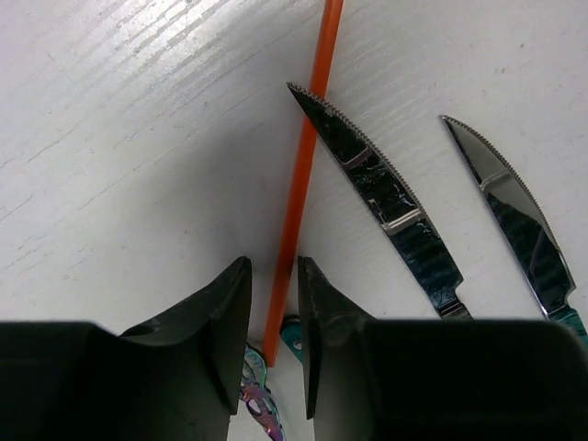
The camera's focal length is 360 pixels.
Along the viewing direction, how far away is point (x=578, y=294)? Tell me briefly.
Point (x=578, y=294) lies at roughly 6.8 in from the camera.
Say how far point (x=560, y=68) is from point (x=16, y=107). Tell me briefly.
The segment joining point (x=560, y=68) and point (x=16, y=107) has a length of 7.1 in.
which is deeper point (x=16, y=107) or point (x=467, y=290)
Tell me briefly.
Comparing point (x=16, y=107) with point (x=467, y=290), the object at greater depth is point (x=467, y=290).
Distance of point (x=69, y=35) relative to point (x=314, y=310)? Tell me briefly.
The distance separating point (x=314, y=310) and point (x=69, y=35) is roughly 4.2 in.
Give me the depth of point (x=560, y=68). Tell me briefly.
The camera sees point (x=560, y=68) at a depth of 4.8 in.
Please compute the straight-line distance between point (x=467, y=290) and point (x=221, y=56). Tell me briefly.
A string stretched from point (x=467, y=290) to point (x=221, y=56) would measure 5.6 in.
